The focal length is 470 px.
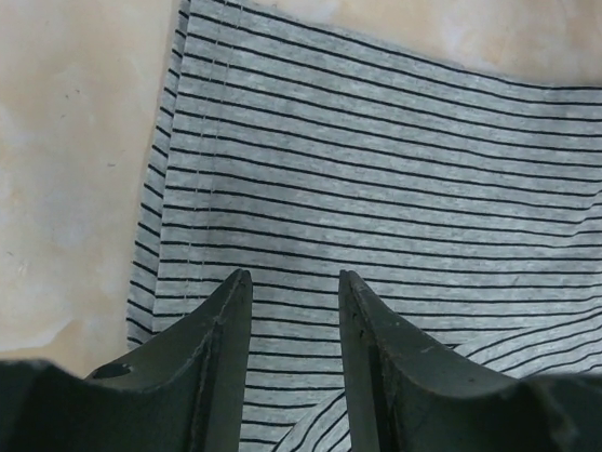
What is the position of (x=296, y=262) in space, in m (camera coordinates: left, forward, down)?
(0.002, 0.174, 0.013)

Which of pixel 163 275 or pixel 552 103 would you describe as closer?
pixel 163 275

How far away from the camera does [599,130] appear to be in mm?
214

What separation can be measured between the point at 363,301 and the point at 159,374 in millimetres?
60

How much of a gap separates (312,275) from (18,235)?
0.099 meters

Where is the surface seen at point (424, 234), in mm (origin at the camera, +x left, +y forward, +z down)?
(-50, 190, 3)

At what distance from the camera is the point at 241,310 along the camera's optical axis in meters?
0.121

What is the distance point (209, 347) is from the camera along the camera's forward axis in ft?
0.290

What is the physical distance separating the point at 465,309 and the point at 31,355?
16.5 cm

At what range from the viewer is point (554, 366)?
0.717 ft

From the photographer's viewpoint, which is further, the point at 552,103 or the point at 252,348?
the point at 552,103

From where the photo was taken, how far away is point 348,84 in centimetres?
17.3

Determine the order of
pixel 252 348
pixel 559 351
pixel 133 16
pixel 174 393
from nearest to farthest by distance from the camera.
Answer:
1. pixel 174 393
2. pixel 133 16
3. pixel 252 348
4. pixel 559 351

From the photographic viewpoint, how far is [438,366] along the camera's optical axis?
0.261 feet

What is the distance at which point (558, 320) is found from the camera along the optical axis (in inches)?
8.51

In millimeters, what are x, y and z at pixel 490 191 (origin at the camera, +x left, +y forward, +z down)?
(-80, 199, -14)

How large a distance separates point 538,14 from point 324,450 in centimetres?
20.3

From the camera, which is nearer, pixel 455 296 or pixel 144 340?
pixel 144 340

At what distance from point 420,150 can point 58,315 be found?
14.5 cm

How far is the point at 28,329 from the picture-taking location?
148 mm

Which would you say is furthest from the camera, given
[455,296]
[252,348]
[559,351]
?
[559,351]

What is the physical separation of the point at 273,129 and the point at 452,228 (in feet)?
0.279

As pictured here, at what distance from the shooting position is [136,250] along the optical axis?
0.514ft
